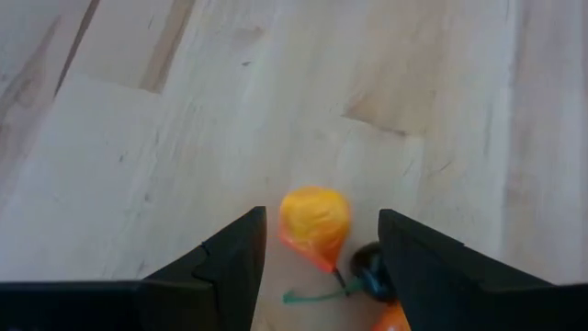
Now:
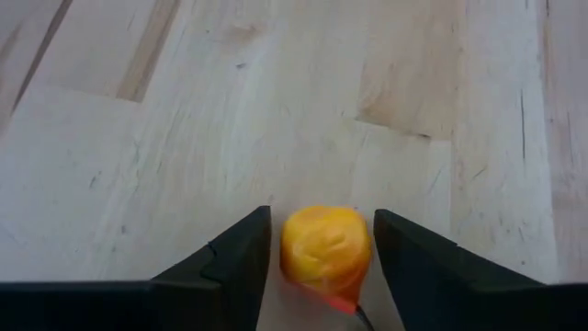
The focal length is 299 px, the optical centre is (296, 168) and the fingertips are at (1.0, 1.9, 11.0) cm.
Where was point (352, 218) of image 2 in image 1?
[336, 198]
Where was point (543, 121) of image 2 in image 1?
[507, 124]
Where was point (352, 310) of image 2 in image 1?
[330, 269]
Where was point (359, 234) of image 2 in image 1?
[341, 211]
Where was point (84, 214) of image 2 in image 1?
[114, 185]
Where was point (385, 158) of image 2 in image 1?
[366, 150]
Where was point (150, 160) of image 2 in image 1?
[168, 143]
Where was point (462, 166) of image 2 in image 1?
[431, 160]
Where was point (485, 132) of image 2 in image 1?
[454, 132]
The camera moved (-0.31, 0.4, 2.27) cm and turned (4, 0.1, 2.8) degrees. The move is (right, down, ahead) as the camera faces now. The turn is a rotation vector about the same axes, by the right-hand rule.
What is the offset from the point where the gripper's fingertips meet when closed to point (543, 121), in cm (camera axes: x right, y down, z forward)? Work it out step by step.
Same point in image 1: (507, 124)
Lens distortion: small
Corrected for the turn = (507, 124) rotated by (-4, -0.1, -2.8) degrees = (502, 135)
Disparity in x = 502 − 543 = -41 px
Pixels from centre = 502 − 296 = 206 px
Depth = (focal length × move right − pixels from centre × move ahead) ÷ disparity = (299 × (-0.31) − 206 × 2.27) ÷ (-41) = (-92.69 − 467.62) ÷ (-41) = -560.31 ÷ (-41) = 13.7 cm
Right of the camera ≈ 11.5 cm
Down from the camera ≈ -2.2 cm
From the fingertips = (right, down, depth) − fingertips = (11.5, -2.2, 13.7) − (1.0, 1.9, 11.0) = (10.5, -4.1, 2.7) cm
Between the fingers? no
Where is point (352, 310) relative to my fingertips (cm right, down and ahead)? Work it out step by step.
Same point in image 1: (330, 269)
Lens distortion: small
Corrected for the turn = (330, 269) rotated by (-4, -0.1, -2.8) degrees = (336, 291)
Disparity in y = 291 − 310 = -19 px
Pixels from centre = 291 − 168 = 123 px
Depth = (focal length × move down − pixels from centre × move ahead) ÷ disparity = (299 × 0.4 − 123 × 2.27) ÷ (-19) = (119.6 − 279.21) ÷ (-19) = -159.61 ÷ (-19) = 8.4 cm
Right of the camera = (x − centre x) × depth ÷ focal length = (352 − 296) × 8.4 ÷ 299 = 1.6 cm
Down from the camera = (y − centre y) × depth ÷ focal length = (310 − 168) × 8.4 ÷ 299 = 4.0 cm
From the fingertips = (right, down, depth) − fingertips = (1.6, 4.0, 8.4) − (1.0, 1.9, 11.0) = (0.6, 2.1, -2.6) cm
Between the fingers? maybe
